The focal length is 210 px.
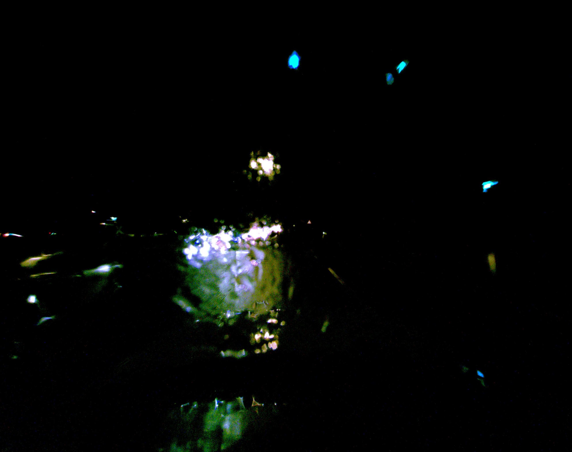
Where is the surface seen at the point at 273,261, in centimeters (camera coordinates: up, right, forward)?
(-171, -78, 1014)

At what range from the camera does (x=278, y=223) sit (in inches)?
1015

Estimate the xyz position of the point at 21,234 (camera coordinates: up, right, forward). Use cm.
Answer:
(-144, -4179, 3327)

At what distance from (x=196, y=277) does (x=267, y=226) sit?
18.5m

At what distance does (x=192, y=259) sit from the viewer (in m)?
11.5

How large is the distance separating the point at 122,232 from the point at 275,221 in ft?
47.2

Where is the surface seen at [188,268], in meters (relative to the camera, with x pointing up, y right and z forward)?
(-1.76, -4.10, 8.66)

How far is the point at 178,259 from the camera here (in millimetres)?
11627

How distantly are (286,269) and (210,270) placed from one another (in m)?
2.88

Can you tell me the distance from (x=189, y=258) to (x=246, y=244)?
765cm

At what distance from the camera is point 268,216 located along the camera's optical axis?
25578 millimetres

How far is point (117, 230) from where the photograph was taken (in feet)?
54.2

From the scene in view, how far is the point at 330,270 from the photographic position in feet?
25.9

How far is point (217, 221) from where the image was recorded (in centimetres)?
1736

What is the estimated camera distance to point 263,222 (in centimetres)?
2548

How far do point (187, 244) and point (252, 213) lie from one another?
7735 mm

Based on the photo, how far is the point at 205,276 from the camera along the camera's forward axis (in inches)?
285
